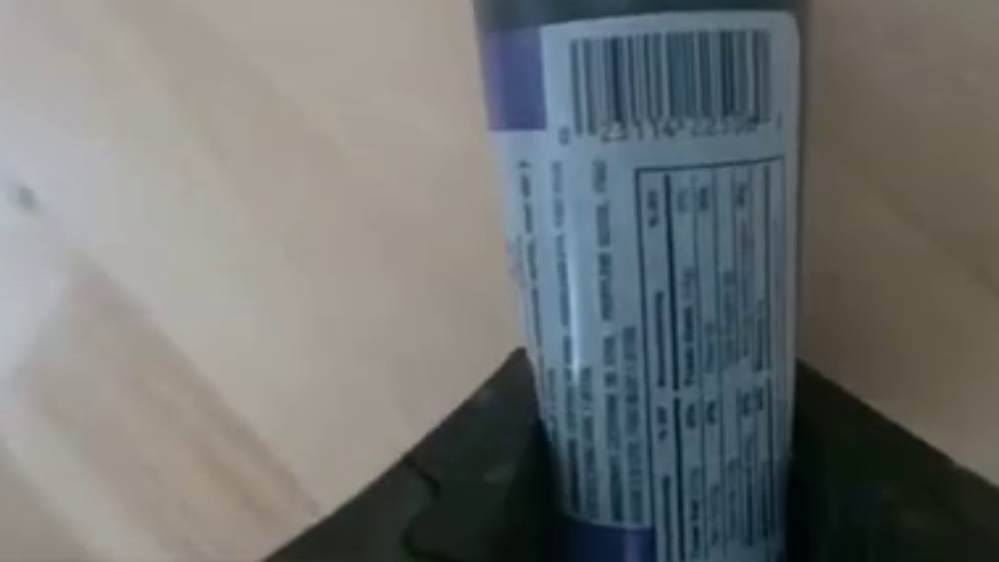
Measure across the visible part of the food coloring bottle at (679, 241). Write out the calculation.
Actual size ≈ 2.7 cm
Edge pixels: (508, 241), (797, 241)
Apparent size = 797 - 508 = 289 px
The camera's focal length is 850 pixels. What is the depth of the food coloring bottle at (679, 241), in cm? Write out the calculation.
Distance = focal length * actual size / apparent size = 850 * 2.7 / 289 = 7.9 cm
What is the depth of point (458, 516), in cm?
6.1
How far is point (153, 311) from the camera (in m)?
0.127
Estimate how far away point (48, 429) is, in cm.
14.0
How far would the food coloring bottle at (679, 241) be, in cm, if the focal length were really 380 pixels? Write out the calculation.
Distance = focal length * actual size / apparent size = 380 * 2.7 / 289 = 3.6 cm
